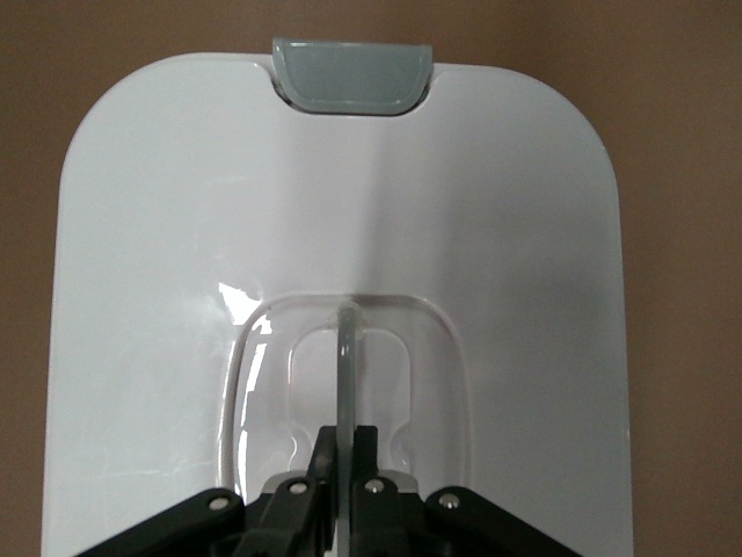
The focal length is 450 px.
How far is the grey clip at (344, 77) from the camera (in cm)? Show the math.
Real span ≈ 6.7 cm
Edges: (277, 74), (426, 81)
Span in the image = √((426 − 277)² + (81 − 74)²) = 149 px
Depth = focal length × real span / span in the image = 450 × 6.7 / 149 = 20.2 cm
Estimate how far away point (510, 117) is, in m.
0.216
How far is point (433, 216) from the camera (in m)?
0.213
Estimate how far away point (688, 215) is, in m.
0.358
